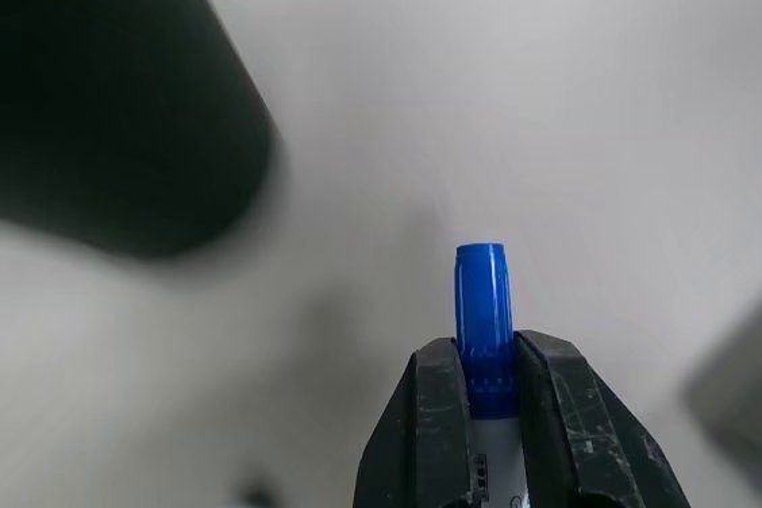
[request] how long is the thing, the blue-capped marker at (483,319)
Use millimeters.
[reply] 34 mm
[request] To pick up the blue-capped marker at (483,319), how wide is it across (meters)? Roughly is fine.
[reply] 0.01 m
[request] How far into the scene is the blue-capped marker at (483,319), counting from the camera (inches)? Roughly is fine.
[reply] 4 in
